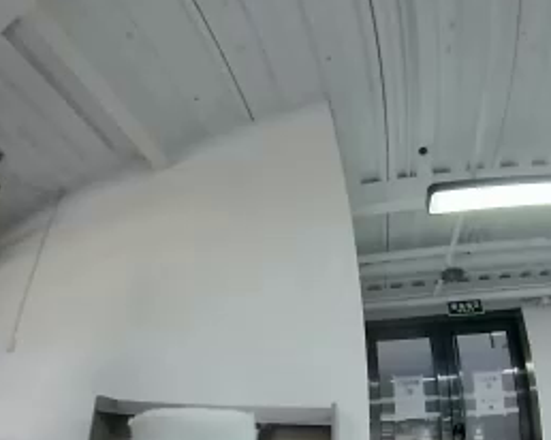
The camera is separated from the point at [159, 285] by 1.373 meters.
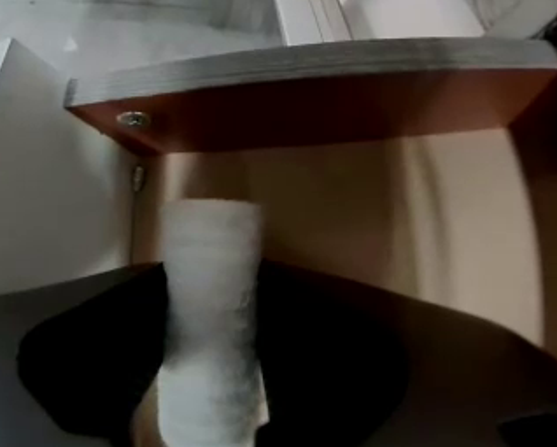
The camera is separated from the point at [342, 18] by 0.453 meters.
